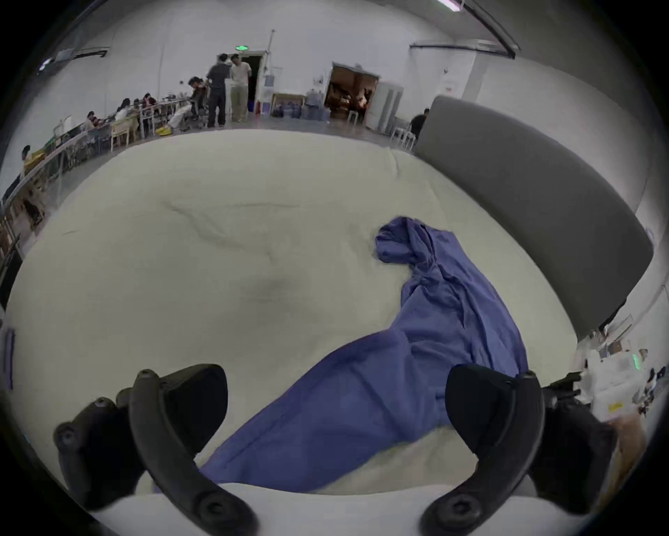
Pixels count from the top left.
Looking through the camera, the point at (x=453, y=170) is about 91 centimetres away.
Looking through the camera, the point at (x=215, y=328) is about 20 centimetres away.
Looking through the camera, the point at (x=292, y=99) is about 433 centimetres away.
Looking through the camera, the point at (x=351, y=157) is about 74 centimetres away.
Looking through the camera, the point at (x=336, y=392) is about 17 centimetres away.
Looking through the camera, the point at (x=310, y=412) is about 16 centimetres away.
